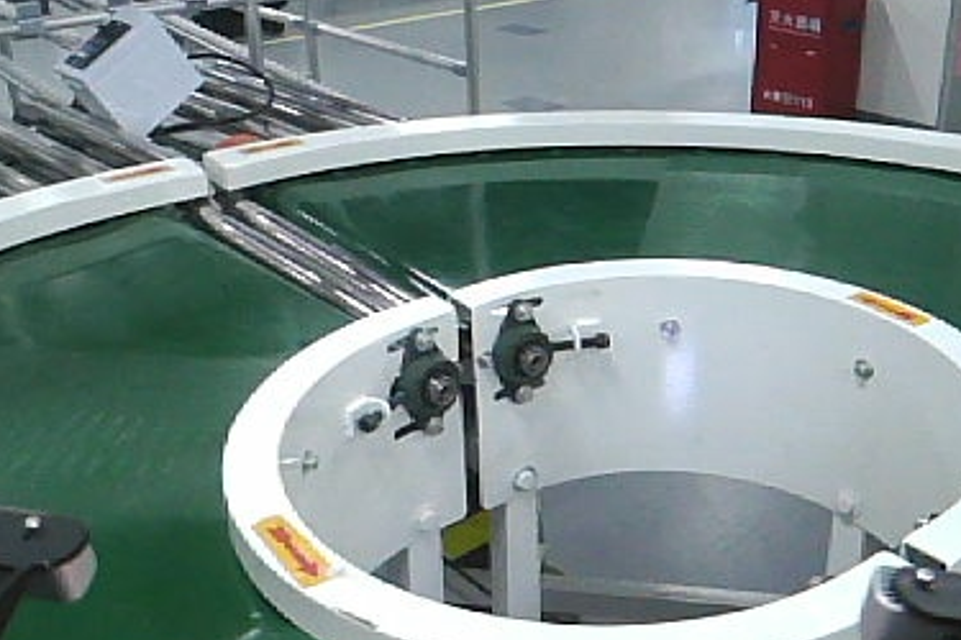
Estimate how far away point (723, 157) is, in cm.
170.3
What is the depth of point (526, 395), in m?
1.253
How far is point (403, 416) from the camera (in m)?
1.145
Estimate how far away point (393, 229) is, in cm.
145.2
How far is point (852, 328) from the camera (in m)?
1.177
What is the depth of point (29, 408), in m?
1.086
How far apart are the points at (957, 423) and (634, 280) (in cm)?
35.3
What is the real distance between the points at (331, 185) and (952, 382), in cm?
88.6
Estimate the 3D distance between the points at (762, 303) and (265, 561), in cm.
58.7
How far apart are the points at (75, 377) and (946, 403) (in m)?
0.781
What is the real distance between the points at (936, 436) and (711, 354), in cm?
25.8
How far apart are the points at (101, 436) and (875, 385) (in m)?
0.682
